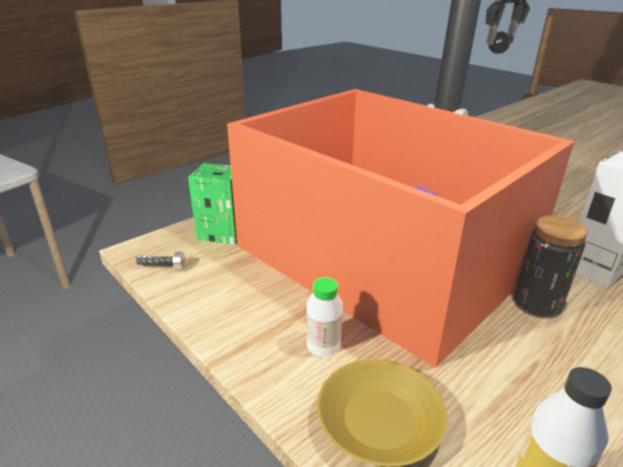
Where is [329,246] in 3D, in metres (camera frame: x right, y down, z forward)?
(0.025, 0.018, 0.659)

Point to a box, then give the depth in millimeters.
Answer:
(213, 203), 808 millimeters

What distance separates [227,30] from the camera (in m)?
2.610

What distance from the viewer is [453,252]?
20.25 inches

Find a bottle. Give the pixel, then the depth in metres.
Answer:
(324, 318), 0.581 metres

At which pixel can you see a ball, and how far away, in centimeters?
(500, 43), 124.2 centimeters

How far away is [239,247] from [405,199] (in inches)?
15.09

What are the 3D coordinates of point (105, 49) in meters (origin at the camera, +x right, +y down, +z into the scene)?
(-0.962, -0.862, 2.236)

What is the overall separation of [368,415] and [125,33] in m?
2.287

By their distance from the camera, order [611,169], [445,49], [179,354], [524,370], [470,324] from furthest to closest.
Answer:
[179,354], [445,49], [611,169], [470,324], [524,370]

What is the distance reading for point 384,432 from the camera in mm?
513

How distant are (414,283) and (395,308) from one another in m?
0.055

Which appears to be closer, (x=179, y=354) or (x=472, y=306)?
(x=472, y=306)

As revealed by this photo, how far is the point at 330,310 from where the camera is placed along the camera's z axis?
579 millimetres

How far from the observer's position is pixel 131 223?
2.179m

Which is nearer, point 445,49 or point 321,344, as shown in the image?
point 321,344

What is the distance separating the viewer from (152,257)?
2.517ft

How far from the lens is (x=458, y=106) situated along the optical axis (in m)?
0.999

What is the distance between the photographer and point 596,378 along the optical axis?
370 millimetres

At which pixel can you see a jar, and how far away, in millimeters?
(550, 265), 637 millimeters

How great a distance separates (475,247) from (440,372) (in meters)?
0.166
